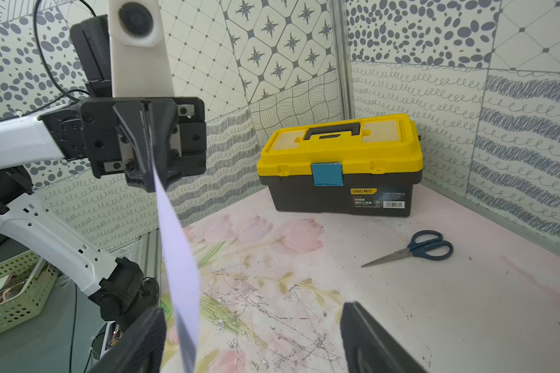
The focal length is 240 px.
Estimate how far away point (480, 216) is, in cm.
51.0
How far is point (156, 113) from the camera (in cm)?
18.6
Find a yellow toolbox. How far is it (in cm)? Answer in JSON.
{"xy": [340, 165], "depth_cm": 52.9}
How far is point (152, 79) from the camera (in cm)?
20.6
